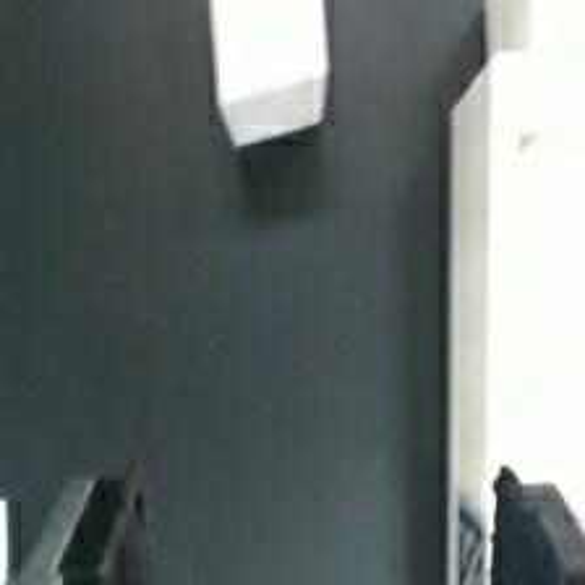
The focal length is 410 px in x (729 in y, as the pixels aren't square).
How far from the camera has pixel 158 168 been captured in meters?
0.144

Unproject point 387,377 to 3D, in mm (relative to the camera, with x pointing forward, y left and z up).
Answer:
(141, -31, -17)

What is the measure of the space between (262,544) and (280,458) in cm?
1.7

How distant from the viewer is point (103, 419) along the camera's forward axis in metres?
0.141

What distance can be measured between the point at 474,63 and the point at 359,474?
0.294ft

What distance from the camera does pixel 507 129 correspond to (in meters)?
0.117

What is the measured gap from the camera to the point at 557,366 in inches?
5.63

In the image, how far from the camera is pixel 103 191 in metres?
0.144

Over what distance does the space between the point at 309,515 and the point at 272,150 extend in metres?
0.072

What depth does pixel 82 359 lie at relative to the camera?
0.466ft

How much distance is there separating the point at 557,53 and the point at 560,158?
0.036m

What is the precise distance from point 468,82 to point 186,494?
4.97 inches

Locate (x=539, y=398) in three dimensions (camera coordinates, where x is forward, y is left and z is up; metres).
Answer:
(0.143, -0.084, -0.021)

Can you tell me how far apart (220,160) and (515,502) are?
0.106 meters

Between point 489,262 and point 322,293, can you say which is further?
point 322,293

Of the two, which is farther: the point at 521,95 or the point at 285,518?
the point at 285,518

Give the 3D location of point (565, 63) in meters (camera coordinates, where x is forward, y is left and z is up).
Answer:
(0.116, -0.075, 0.035)

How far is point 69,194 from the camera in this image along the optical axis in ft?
0.473

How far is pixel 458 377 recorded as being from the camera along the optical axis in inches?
5.32

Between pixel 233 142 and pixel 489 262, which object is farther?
pixel 233 142

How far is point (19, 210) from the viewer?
14.4 cm
